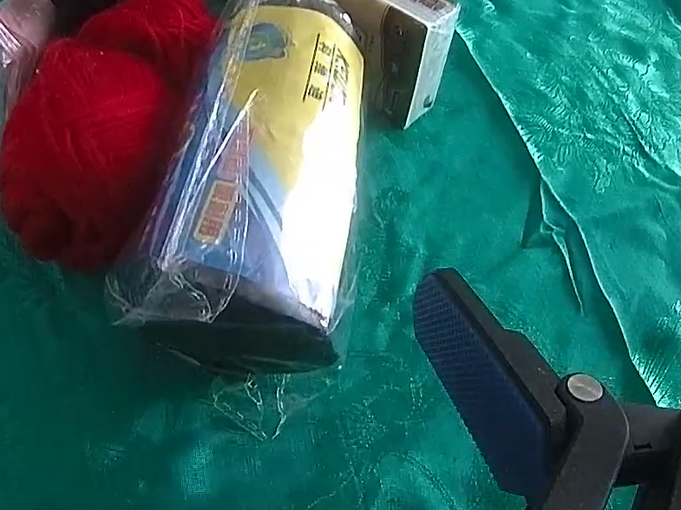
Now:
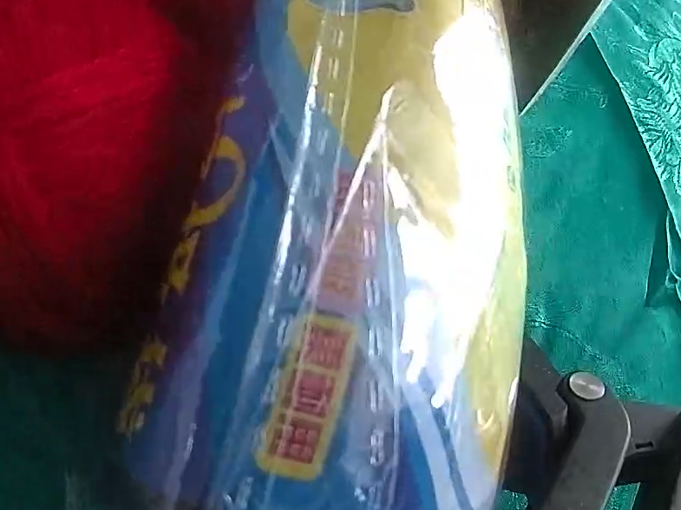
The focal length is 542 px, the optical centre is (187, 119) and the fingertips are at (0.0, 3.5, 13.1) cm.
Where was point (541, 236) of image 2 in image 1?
[422, 200]
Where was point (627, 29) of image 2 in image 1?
[517, 55]
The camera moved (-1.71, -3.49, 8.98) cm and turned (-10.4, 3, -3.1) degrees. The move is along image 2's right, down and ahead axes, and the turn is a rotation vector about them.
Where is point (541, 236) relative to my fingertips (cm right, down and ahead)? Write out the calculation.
Match in image 1: (422, 200)
Lens distortion: too large to triangulate
Depth ≈ 13.2 cm
Right of the camera ≈ 10.5 cm
Down from the camera ≈ 3.5 cm
Offset = (right, down, depth) - fingertips = (10.5, 3.5, 13.2) - (0.0, 3.5, 13.1) = (10.5, 0.0, 0.1) cm
Would the fingertips close on that exact spot? no
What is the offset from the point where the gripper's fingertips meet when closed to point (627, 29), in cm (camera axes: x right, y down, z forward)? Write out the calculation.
Match in image 1: (517, 55)
Lens distortion: too large to triangulate
Depth ≈ 17.9 cm
Right of the camera ≈ 19.7 cm
Down from the camera ≈ -4.0 cm
Offset = (right, down, depth) - fingertips = (19.7, -4.0, 17.9) - (0.0, 3.5, 13.1) = (19.7, -7.5, 4.8) cm
Would the fingertips close on that exact spot? no
